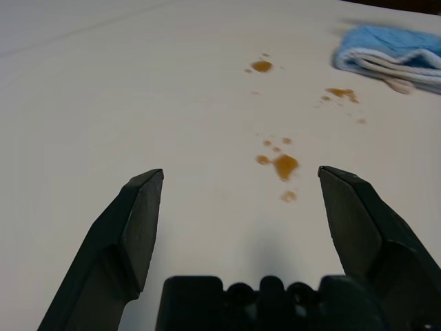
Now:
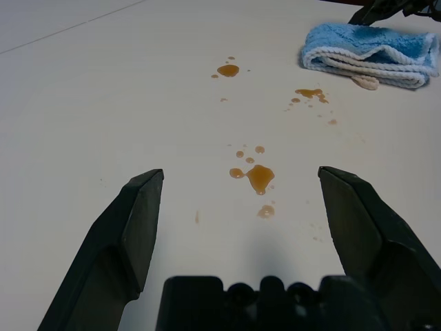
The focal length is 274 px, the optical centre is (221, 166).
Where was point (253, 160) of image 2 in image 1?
[280, 149]
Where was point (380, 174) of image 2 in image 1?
[404, 174]
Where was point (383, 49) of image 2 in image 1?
[420, 54]
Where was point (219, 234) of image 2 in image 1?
[242, 212]
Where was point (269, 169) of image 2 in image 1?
[294, 159]
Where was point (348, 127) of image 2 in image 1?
[376, 127]
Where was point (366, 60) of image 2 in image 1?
[401, 63]
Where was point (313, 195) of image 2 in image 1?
hidden
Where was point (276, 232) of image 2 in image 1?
[296, 215]
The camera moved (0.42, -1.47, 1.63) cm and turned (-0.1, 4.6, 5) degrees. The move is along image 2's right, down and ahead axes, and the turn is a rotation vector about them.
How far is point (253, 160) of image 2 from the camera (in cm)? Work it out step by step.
Match in image 1: (280, 149)
Lens distortion: small
Corrected for the turn = (280, 149) rotated by (0.1, -4.6, -5) degrees = (256, 145)
Disparity in y = 145 − 160 = -15 px
Pixels from centre = 145 − 166 = -21 px
Depth = (focal length × move down − pixels from centre × move ahead) / disparity = (274 × (-1.47) − (-21) × 1.63) / (-15) = (-402.78 − (-34.23)) / (-15) = -368.55 / (-15) = 24.6 cm
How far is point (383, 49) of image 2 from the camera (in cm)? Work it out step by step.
Match in image 1: (420, 54)
Lens distortion: small
Corrected for the turn = (420, 54) rotated by (0.1, -4.6, -5) degrees = (379, 44)
Disparity in y = 44 − 49 = -5 px, too small to triangulate
Depth ≈ 34.8 cm
